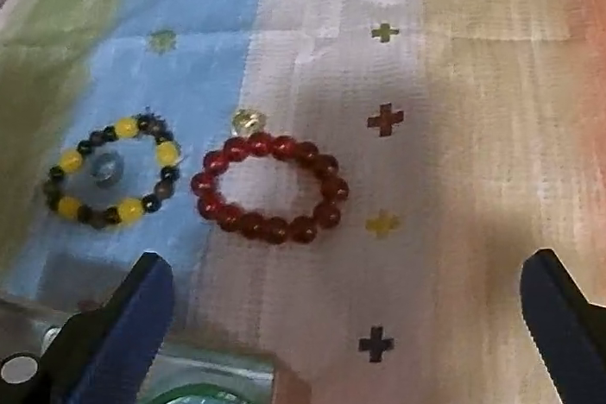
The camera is two hundred thirty-five millimetres above the bed.
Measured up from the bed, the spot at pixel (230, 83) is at zero millimetres.
